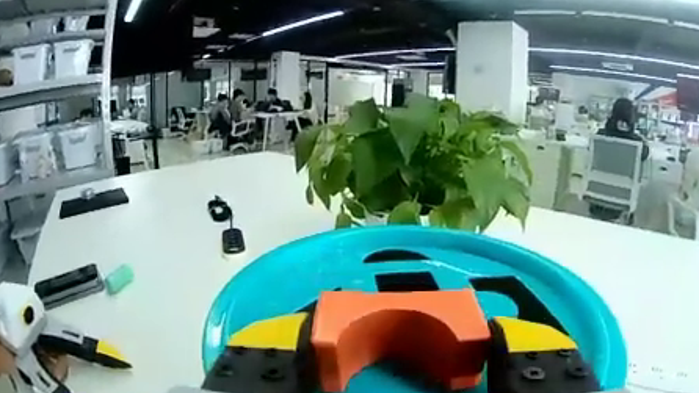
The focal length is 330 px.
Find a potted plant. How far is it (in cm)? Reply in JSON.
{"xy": [447, 165], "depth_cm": 44.4}
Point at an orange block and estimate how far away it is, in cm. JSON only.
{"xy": [430, 331], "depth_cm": 10.4}
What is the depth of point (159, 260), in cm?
51.2
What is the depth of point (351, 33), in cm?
537.4
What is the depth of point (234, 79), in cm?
579.6
